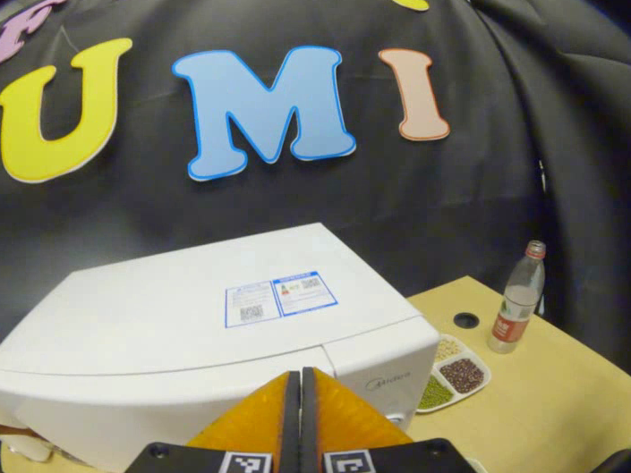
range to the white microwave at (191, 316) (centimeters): 20.7
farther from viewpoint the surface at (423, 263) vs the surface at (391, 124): surface at (423, 263)
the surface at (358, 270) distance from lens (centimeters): 25.6
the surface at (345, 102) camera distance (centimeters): 54.2
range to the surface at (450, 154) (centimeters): 66.0
